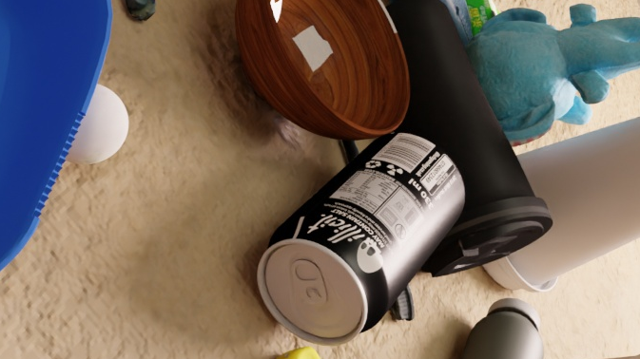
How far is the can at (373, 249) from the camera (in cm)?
54.8
